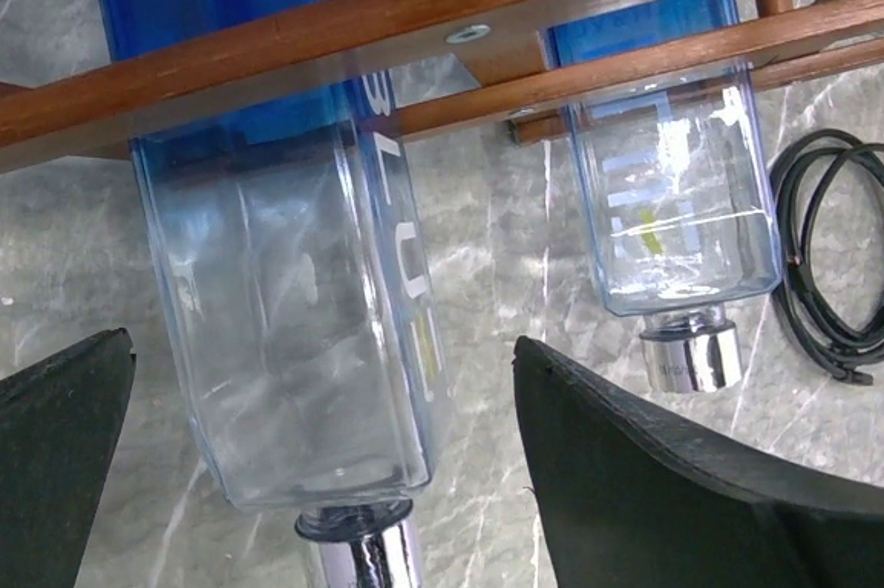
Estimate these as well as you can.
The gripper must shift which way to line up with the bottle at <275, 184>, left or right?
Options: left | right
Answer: left
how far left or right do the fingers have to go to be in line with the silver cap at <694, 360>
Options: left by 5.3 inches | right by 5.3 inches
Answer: right by 5.3 inches
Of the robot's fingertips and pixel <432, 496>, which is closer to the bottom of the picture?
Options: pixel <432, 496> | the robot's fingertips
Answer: pixel <432, 496>
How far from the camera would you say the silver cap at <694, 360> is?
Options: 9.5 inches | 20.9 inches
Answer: 9.5 inches
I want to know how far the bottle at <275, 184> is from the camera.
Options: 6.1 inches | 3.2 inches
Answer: 6.1 inches
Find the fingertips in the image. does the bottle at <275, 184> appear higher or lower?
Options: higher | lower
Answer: higher
